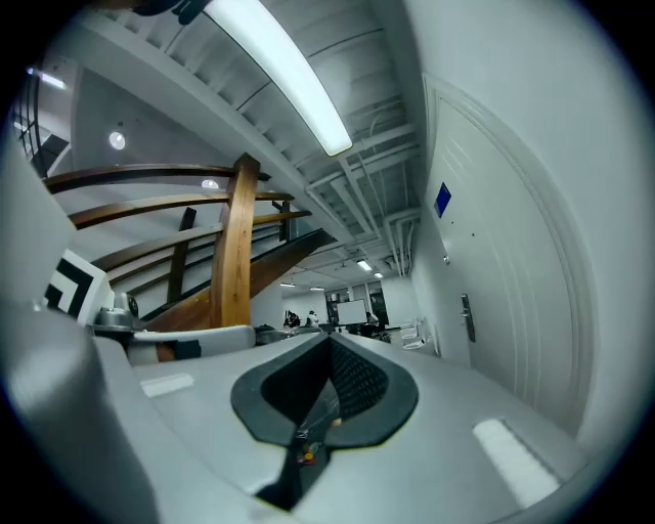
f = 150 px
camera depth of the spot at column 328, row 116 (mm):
675
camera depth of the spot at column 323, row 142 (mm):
830
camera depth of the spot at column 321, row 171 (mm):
1377
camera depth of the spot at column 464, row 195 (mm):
586
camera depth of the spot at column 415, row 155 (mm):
1035
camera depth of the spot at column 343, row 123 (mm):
727
